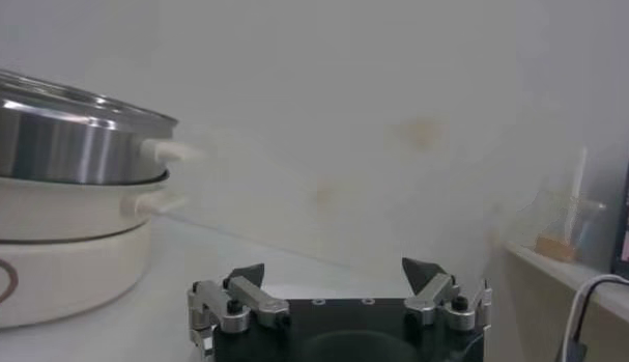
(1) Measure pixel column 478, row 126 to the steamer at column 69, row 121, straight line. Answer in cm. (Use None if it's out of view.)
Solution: 68.7 cm
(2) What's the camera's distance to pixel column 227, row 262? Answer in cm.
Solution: 59.7 cm
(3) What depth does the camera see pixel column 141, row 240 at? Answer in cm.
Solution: 42.0 cm
